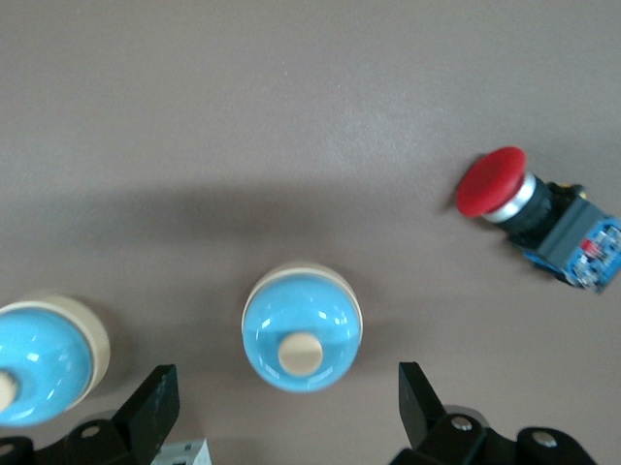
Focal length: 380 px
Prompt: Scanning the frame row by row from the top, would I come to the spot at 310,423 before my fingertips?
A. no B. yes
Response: A.

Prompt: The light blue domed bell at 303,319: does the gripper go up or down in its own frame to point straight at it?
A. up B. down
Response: A.

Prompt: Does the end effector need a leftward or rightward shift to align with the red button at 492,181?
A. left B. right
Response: B.

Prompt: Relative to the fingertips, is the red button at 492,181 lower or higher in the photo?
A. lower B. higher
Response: B.

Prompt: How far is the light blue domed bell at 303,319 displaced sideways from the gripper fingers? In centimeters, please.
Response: Right 0.7 cm

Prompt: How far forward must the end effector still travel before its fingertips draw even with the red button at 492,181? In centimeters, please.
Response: 1.0 cm

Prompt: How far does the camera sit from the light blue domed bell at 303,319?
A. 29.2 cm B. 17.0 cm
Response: B.

